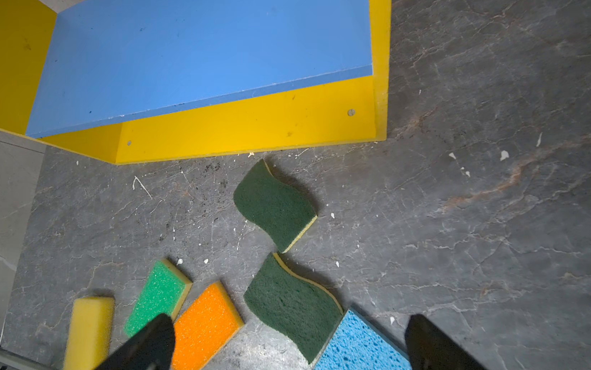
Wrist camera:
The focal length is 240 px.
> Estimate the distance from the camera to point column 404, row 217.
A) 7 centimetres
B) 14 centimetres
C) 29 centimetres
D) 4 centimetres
C
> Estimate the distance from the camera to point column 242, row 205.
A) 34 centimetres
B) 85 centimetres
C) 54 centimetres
A
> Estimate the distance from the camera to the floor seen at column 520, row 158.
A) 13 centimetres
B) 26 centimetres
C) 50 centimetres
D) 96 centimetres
B
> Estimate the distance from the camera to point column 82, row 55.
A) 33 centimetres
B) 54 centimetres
A
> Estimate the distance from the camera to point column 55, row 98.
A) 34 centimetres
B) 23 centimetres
A
